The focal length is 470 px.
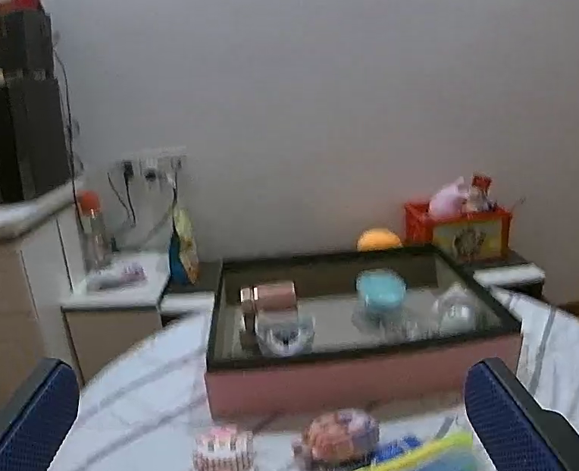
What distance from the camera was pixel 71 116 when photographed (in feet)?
4.73

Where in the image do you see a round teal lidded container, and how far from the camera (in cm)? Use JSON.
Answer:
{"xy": [382, 293], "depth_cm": 50.4}

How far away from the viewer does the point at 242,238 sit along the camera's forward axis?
62.84 inches

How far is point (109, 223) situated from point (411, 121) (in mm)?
1099

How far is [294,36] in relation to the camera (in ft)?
4.64

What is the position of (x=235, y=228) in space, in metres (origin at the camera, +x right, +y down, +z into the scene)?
(-0.185, -0.023, 1.585)

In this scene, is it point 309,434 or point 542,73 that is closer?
point 309,434

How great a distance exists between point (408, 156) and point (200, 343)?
48.68 inches

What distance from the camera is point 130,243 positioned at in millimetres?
1563

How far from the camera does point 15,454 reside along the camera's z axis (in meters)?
0.07

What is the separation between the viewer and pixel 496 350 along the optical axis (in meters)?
0.37

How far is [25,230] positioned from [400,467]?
1107 millimetres

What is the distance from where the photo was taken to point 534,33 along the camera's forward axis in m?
1.44

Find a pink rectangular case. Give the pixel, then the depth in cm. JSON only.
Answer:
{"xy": [272, 296], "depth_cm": 43.8}

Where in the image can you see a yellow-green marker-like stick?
[408, 460]

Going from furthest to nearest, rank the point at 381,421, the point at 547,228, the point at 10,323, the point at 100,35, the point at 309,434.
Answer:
the point at 547,228
the point at 100,35
the point at 10,323
the point at 381,421
the point at 309,434

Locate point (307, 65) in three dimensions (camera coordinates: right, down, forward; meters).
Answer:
(0.061, -0.550, 1.444)

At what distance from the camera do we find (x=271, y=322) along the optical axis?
423mm

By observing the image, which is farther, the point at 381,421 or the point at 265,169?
the point at 265,169

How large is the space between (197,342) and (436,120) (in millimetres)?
1297
